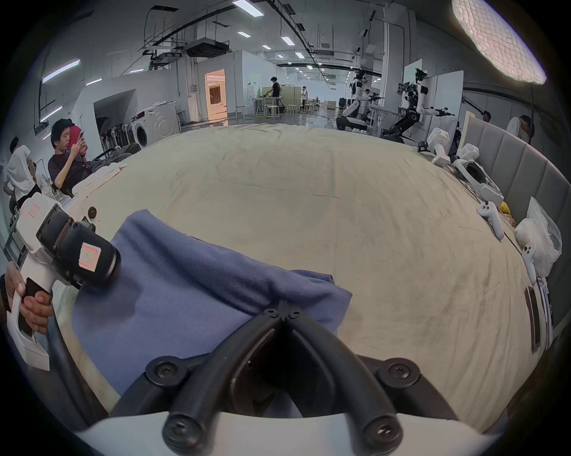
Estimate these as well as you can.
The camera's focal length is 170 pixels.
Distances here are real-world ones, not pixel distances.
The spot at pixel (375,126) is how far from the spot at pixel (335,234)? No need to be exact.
4249 mm.
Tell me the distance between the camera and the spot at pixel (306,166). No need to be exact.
347 mm.
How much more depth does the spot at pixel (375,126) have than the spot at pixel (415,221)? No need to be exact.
2881 mm.
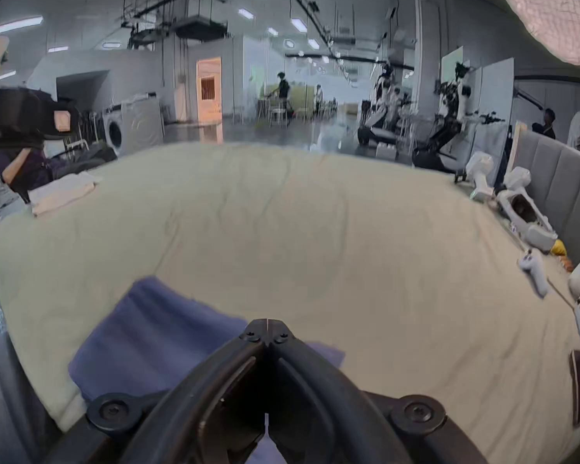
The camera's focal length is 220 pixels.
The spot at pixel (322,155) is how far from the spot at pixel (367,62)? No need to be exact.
6465 mm.
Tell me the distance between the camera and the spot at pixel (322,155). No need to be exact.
895 mm.
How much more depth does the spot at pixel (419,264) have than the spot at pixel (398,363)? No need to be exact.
139 mm.
